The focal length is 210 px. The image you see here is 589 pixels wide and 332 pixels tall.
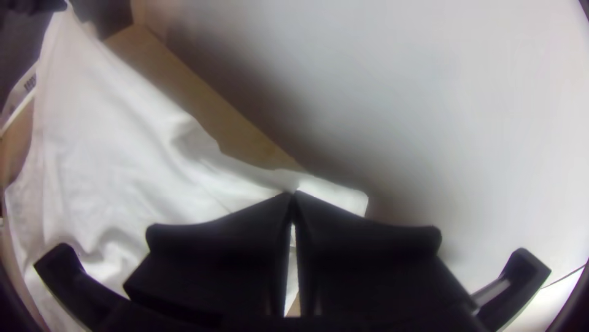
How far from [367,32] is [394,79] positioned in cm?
7.5

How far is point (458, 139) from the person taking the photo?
24.1 centimetres

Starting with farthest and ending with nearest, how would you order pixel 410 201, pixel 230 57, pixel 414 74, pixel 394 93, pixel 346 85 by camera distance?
pixel 230 57
pixel 410 201
pixel 346 85
pixel 394 93
pixel 414 74

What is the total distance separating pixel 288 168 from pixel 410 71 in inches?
8.65

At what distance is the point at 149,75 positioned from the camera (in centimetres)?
33.7

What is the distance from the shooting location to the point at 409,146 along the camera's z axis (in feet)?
1.00

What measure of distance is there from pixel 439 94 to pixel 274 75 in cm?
30.5

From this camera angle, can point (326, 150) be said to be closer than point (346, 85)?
No

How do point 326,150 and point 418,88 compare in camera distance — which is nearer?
point 418,88

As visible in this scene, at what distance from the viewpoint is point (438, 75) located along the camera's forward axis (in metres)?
0.22

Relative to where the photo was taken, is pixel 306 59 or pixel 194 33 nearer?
pixel 306 59

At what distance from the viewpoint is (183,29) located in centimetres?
52.9

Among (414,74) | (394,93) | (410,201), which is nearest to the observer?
(414,74)

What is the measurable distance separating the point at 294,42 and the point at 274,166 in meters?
0.21

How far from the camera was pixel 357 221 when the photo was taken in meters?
0.06

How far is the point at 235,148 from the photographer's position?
29.9 cm

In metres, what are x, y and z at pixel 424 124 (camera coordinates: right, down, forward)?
(0.191, -0.024, 0.269)

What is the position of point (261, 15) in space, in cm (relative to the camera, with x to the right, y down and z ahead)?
(-6.3, -23.3, 33.8)

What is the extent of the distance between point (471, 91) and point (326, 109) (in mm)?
252

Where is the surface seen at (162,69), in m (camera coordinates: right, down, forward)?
(-0.272, -0.146, 0.352)

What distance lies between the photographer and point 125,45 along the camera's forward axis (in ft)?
1.22

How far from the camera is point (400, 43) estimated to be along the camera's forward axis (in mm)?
228

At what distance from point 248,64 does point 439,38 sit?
378mm
